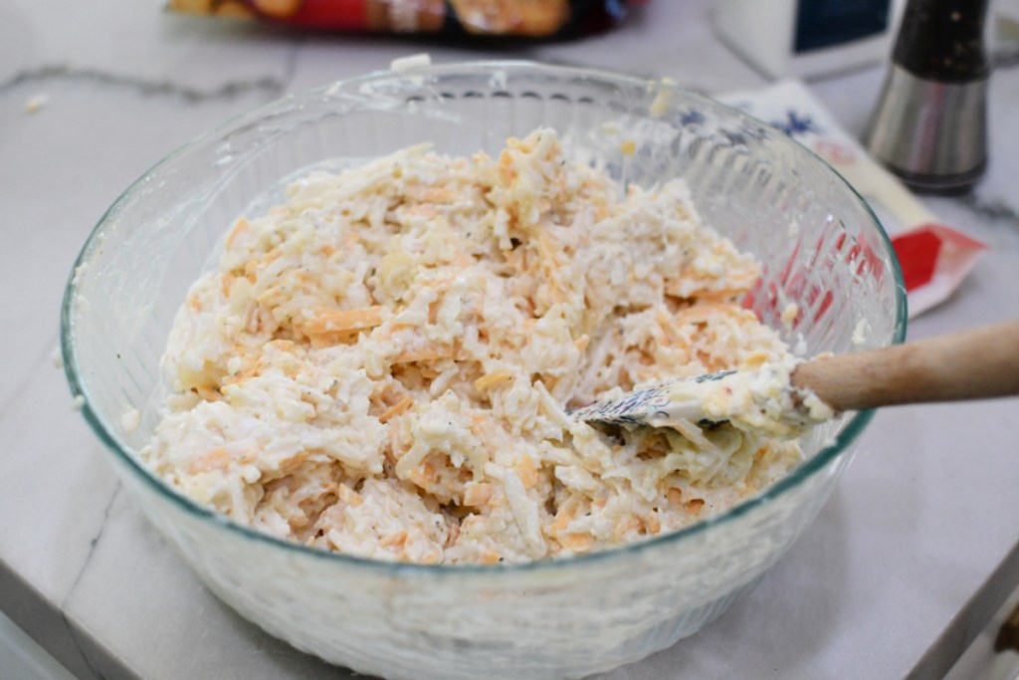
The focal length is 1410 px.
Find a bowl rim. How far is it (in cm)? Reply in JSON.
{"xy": [415, 566], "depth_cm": 35.7}
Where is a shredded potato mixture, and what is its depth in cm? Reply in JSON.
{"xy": [459, 358], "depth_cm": 45.3}
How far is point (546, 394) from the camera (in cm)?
44.4
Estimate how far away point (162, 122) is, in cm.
67.1
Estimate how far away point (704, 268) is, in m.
0.489
